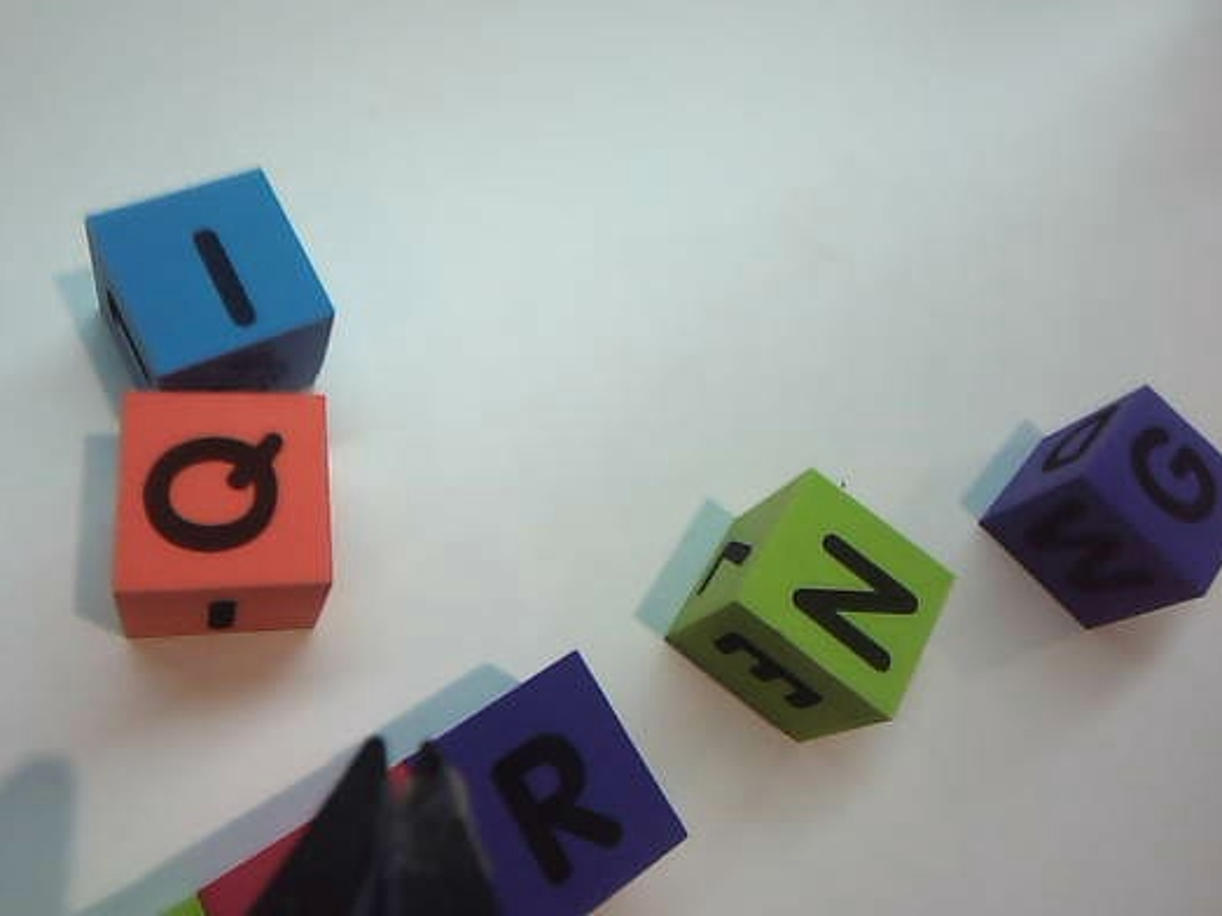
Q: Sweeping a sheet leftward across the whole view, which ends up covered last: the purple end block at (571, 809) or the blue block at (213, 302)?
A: The blue block
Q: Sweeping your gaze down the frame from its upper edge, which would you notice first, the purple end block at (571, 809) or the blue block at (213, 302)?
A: The blue block
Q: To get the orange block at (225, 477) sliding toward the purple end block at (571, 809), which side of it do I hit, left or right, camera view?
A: Left
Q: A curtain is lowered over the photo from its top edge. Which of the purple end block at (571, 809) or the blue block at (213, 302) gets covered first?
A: The blue block
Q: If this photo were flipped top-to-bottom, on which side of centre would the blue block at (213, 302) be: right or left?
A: Left
